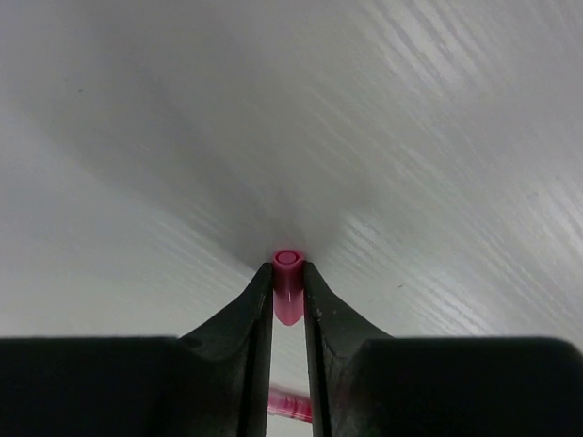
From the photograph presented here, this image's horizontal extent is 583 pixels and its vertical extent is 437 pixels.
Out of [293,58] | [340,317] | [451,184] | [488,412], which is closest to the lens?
[488,412]

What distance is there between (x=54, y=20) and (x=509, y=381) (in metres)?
0.13

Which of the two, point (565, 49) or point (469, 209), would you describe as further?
point (469, 209)

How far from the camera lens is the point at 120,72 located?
0.11 metres

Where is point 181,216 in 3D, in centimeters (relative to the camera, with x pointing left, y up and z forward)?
(4.1, 0.1, 13.8)

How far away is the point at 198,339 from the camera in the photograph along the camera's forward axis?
0.07 metres

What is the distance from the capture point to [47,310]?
163mm

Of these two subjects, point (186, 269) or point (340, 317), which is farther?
point (186, 269)

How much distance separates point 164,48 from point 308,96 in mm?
45

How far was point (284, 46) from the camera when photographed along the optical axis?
0.11 m

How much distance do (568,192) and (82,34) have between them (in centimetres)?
17.0

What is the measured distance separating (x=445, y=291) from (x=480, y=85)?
3.31 inches

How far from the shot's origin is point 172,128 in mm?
121

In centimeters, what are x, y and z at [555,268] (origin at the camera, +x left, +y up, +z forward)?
(-10.9, -2.1, 15.0)

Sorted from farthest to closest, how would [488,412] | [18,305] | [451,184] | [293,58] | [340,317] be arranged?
[18,305]
[451,184]
[293,58]
[340,317]
[488,412]

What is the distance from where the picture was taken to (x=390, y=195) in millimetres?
133

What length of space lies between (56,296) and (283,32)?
0.466ft

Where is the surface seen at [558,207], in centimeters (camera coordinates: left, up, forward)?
(-9.9, 0.4, 13.6)

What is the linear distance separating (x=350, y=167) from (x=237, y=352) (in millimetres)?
82

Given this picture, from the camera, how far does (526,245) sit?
144 millimetres

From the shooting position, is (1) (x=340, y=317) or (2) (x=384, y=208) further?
(2) (x=384, y=208)

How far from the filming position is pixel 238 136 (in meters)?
0.12

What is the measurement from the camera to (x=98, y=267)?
15.0cm
